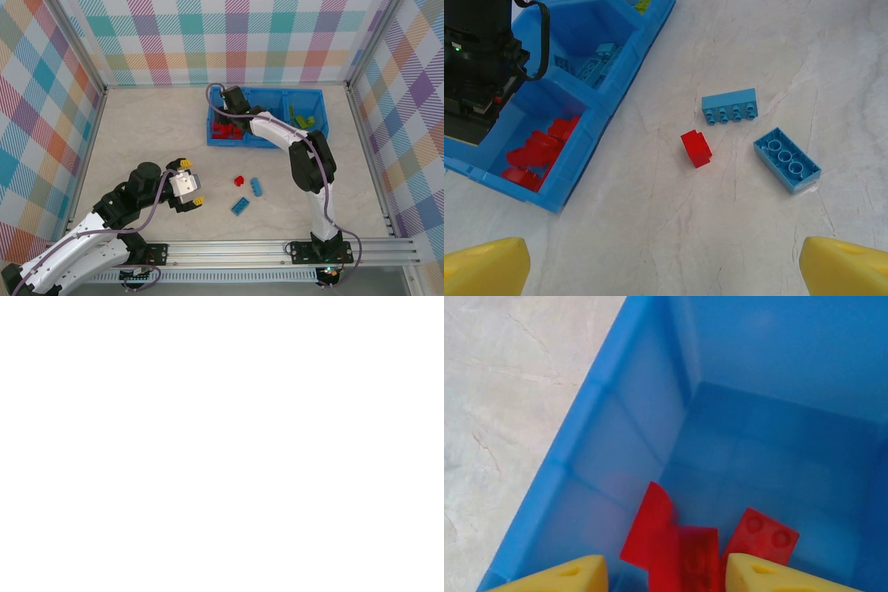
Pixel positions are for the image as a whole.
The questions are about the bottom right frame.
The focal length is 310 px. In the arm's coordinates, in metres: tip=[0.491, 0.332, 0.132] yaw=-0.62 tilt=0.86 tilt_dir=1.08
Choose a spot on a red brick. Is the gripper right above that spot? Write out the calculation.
Red brick: at (684, 579)
Spot straight below the gripper: (687, 575)
Gap right in the image: about -0.001 m
Gap up in the image: about -0.002 m
Image right, in the arm's axes = (cos(yaw), sin(yaw)) = (cos(-0.62), sin(-0.62)) = (0.814, -0.581)
Image up, in the arm's axes = (-sin(yaw), cos(yaw)) = (0.581, 0.814)
Move = gap right * image right + gap up * image up = -0.001 * (0.814, -0.581) + (-0.002) * (0.581, 0.814) = (-0.002, -0.001) m
Goal = tip + move = (0.491, 0.332) + (-0.002, -0.001) = (0.489, 0.331) m
Distance to move = sqrt((-0.002)^2 + (-0.001)^2) = 0.002 m
Lined up (within 0.02 m)? 0.002 < 0.02, so yes
